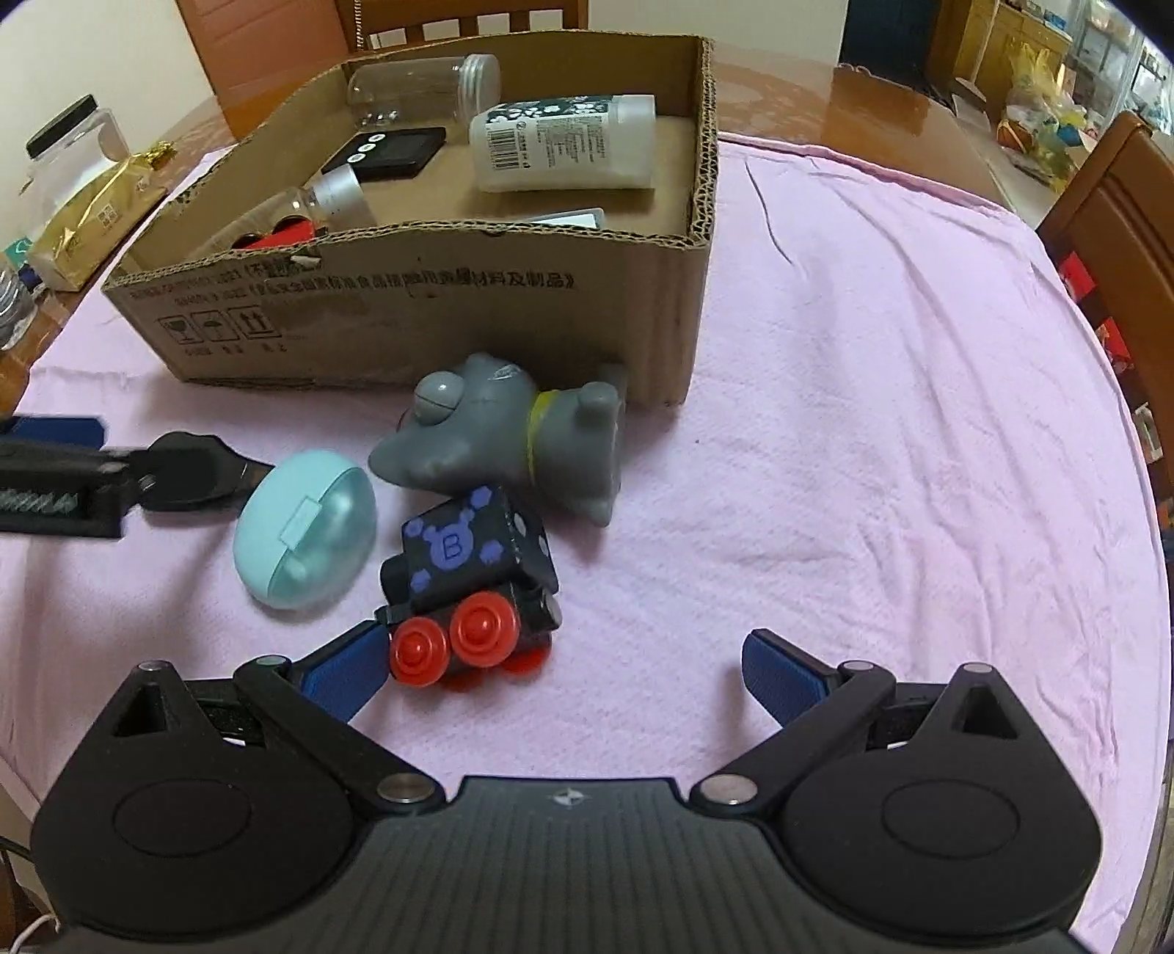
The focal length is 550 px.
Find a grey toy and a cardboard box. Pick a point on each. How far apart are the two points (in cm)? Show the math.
Grey toy: at (478, 425), depth ~ 14.7 cm
Cardboard box: at (393, 303), depth ~ 16.0 cm
Offset in the image plane ~ 5.3 cm
Depth offset = 16.0 - 14.7 = 1.3 cm
Straight-line distance = sqrt(offset in the image plane**2 + depth offset**2) = sqrt(5.3**2 + 1.3**2) = 5.5 cm
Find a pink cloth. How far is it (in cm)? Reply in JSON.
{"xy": [899, 468], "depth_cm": 17.7}
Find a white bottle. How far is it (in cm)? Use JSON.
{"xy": [572, 140], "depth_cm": 19.5}
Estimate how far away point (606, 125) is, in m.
0.19
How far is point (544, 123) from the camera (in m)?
0.19
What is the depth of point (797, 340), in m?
0.21
